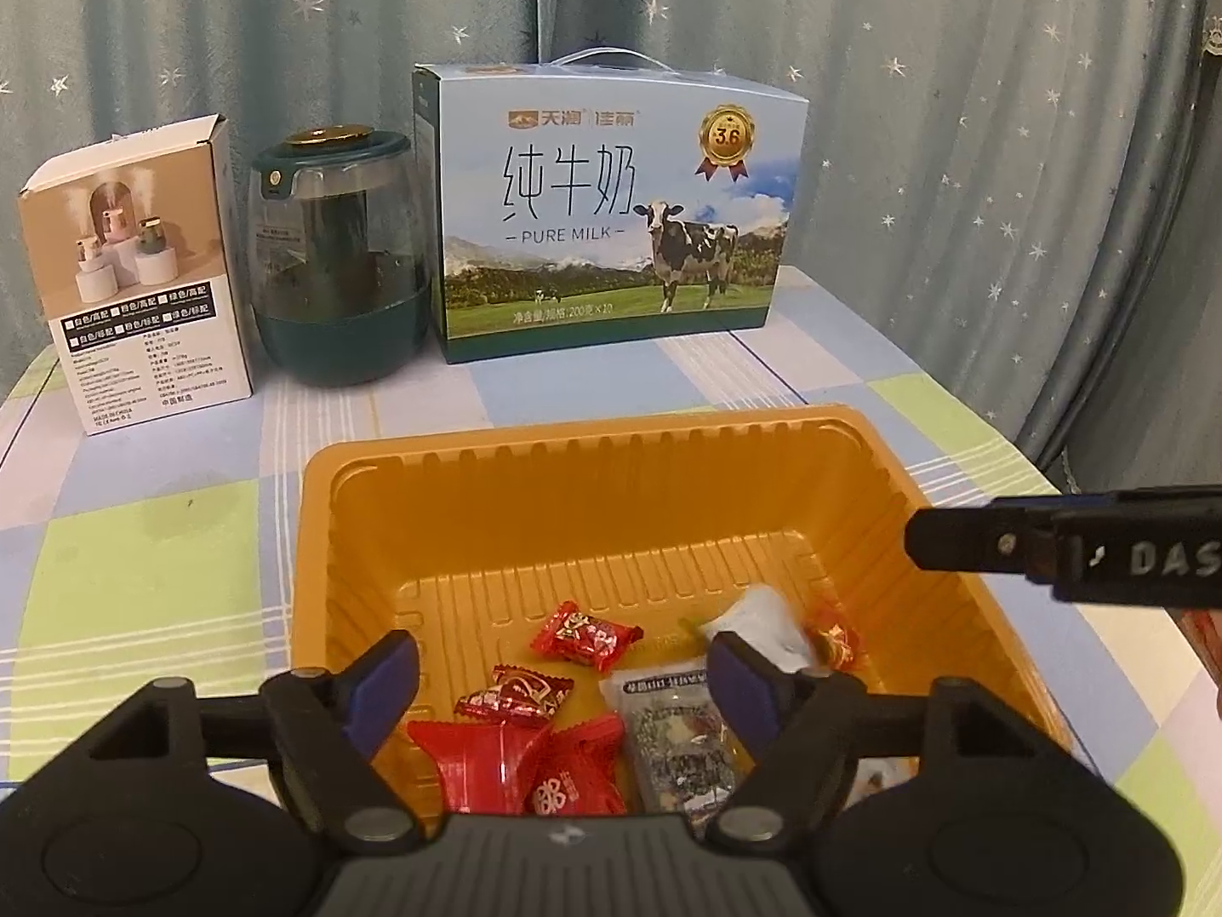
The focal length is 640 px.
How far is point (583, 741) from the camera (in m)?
0.220
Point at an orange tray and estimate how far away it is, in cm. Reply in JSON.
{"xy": [452, 538], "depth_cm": 28.6}
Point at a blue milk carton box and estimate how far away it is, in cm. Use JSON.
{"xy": [598, 204], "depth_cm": 40.0}
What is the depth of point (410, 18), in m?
0.397
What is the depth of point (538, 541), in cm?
29.8
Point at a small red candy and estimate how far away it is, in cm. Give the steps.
Location: (584, 639)
Endpoints: (546, 623), (622, 654)
Apparent span = √((622 - 546)² + (654 - 623)²) = 82 px
Physical span ≈ 3.6 cm
Distance from the camera = focal length · physical span / apparent span = 640 · 3.6 / 82 = 28.1 cm
